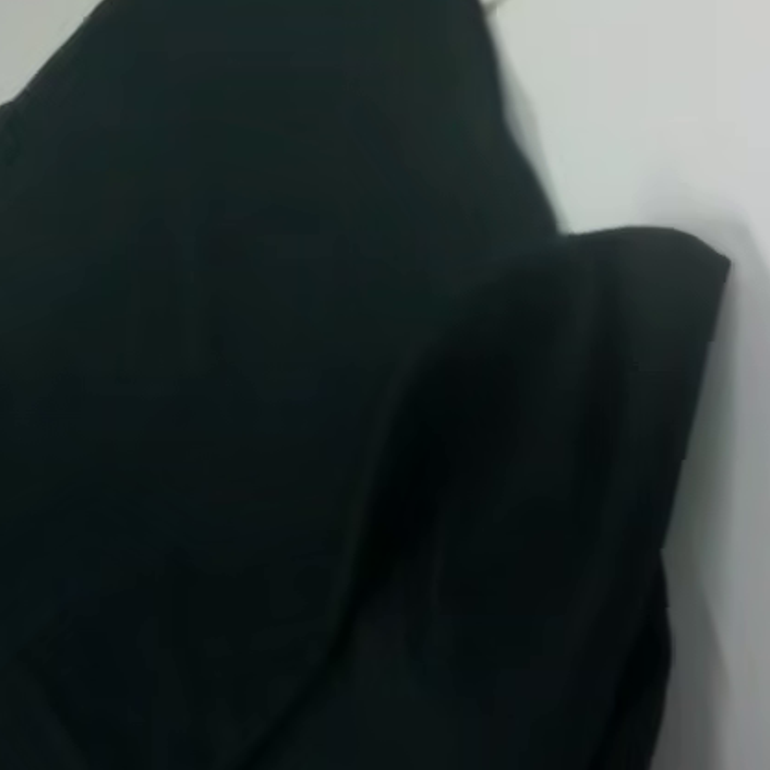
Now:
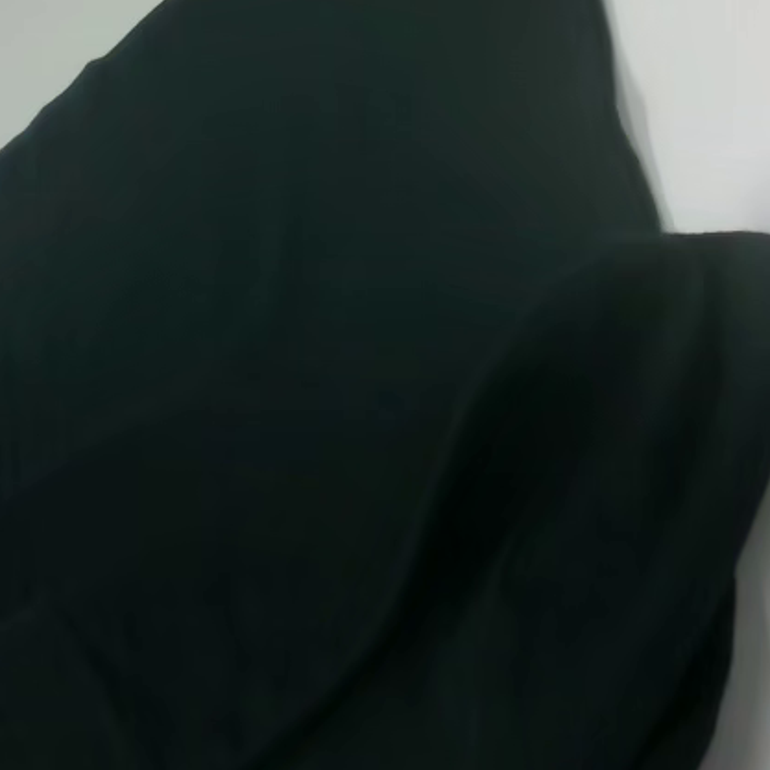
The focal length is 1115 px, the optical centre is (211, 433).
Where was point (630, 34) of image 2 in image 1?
[516, 40]
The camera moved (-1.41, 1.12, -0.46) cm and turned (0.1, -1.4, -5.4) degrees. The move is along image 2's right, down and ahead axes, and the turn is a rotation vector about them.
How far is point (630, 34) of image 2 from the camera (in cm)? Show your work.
Match in image 1: (516, 40)
Lens distortion: small
Corrected for the turn = (516, 40) rotated by (-0.1, 1.4, 5.4) degrees = (581, 71)
Shift in x = 581 - 630 = -49 px
Pixels from centre = 581 - 211 = 370 px
Depth = (focal length * move right - pixels from centre * move ahead) / shift = (1115 * (-1.41) - 370 * (-0.46)) / (-49) = (-1572.15 - (-170.2)) / (-49) = -1401.95 / (-49) = 28.6 cm
